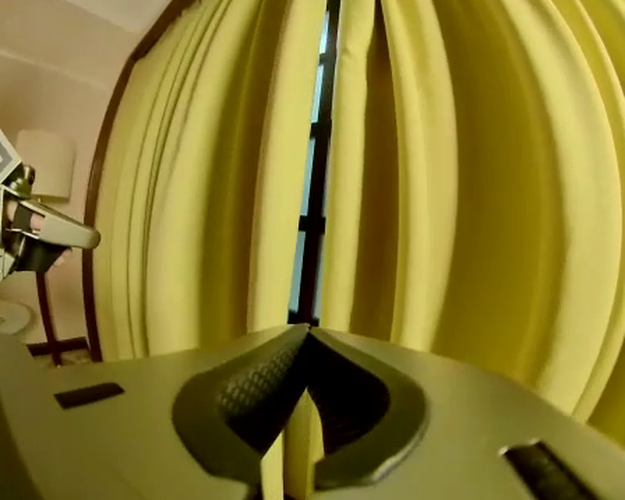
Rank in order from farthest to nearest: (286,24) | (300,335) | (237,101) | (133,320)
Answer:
(133,320), (237,101), (286,24), (300,335)

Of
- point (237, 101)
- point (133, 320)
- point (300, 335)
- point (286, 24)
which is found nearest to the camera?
point (300, 335)

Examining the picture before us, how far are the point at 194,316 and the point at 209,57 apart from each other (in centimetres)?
65.8

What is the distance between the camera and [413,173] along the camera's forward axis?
255mm

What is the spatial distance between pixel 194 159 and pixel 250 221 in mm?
195

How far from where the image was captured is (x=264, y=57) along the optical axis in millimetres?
377

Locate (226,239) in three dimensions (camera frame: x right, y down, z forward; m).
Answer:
(-0.191, -0.020, 0.448)

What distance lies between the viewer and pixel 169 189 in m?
0.400

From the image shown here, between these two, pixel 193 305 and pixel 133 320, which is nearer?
pixel 193 305

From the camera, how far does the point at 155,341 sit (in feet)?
1.550

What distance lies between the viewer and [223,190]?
43.9 centimetres

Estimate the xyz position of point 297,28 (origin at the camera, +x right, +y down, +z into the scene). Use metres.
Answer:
(-0.030, -0.461, 0.293)

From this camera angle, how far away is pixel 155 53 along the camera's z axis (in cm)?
64.7

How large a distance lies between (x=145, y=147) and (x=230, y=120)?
403 mm

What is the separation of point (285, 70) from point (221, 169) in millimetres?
258

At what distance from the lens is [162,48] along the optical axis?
615 mm

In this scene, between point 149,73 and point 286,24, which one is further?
point 149,73

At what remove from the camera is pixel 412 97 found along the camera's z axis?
0.243 meters

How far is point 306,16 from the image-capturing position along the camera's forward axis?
0.289 m

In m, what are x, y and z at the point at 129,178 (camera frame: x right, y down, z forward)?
(-0.716, -0.249, 0.622)

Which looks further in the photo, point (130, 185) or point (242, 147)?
point (130, 185)

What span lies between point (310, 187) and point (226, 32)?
513mm

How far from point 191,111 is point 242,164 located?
18.5 centimetres
